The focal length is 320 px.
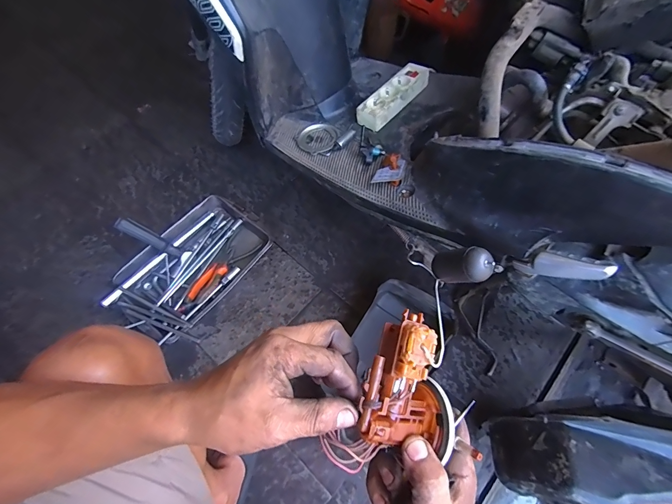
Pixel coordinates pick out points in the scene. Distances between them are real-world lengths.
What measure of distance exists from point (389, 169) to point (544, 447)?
48.0cm

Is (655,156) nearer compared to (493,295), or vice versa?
(655,156)

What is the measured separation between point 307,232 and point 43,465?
67.4 cm

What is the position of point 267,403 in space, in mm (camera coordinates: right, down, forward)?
(-47, 104, 220)

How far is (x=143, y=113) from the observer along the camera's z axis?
106.8 cm

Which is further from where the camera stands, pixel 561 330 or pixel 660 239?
pixel 561 330

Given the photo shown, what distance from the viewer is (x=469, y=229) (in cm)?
44.5

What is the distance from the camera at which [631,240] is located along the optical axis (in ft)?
1.065

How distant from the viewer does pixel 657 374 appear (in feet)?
1.544

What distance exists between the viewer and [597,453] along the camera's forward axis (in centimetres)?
43.1

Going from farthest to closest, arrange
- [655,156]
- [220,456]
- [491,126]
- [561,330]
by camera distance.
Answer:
[561,330] > [220,456] > [491,126] > [655,156]

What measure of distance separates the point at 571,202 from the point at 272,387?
34.2cm

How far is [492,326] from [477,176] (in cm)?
44.2

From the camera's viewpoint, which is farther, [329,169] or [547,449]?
[329,169]

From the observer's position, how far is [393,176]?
0.547 metres

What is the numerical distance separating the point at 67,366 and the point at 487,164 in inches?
19.42

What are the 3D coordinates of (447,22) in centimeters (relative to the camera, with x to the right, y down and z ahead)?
(34.8, -71.5, 99.9)

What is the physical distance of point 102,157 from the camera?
0.982 m

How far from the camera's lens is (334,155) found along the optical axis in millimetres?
637

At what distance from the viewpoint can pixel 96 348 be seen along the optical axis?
32.1 centimetres

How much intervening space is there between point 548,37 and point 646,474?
0.597 meters

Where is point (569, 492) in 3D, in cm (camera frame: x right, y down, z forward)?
(30.9, 31.9, 42.6)

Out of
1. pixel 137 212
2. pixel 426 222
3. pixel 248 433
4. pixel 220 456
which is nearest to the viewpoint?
pixel 248 433
